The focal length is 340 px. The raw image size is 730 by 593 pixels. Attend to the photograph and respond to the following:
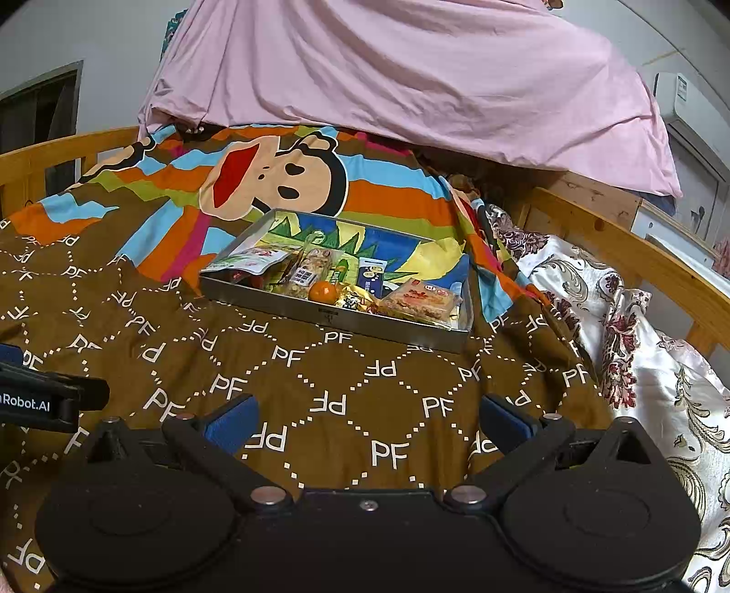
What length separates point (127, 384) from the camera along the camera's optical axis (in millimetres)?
233

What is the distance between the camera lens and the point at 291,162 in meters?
0.667

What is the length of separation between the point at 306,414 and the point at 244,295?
193mm

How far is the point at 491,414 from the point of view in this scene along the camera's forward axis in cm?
10.7

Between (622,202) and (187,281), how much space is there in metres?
0.754

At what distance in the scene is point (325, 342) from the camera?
1.237ft

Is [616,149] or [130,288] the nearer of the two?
[130,288]

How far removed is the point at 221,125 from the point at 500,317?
2.856ft

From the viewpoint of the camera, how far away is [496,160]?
74.1cm

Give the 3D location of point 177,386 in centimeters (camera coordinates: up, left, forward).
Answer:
(-6.1, 16.5, 25.6)

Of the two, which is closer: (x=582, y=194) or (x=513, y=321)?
(x=513, y=321)

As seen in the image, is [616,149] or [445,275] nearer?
[445,275]

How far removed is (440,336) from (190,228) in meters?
0.433

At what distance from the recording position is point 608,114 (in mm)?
588

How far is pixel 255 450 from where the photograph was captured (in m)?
0.237

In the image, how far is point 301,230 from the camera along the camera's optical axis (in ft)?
1.946

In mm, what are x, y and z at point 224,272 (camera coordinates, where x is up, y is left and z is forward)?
(53, 182, 398)

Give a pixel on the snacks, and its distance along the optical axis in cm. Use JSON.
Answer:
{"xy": [352, 297], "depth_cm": 42.6}
